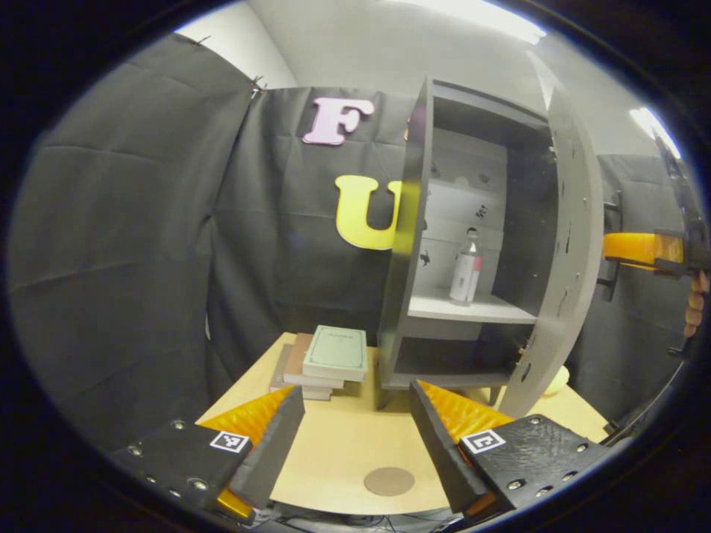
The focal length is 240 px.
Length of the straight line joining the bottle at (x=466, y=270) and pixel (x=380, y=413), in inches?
19.0 inches
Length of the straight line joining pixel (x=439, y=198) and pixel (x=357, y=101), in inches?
30.1 inches
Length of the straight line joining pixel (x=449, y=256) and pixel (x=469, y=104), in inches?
21.4 inches
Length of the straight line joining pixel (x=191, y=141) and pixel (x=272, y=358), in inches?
38.4 inches
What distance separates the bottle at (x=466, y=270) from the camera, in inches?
21.5 inches
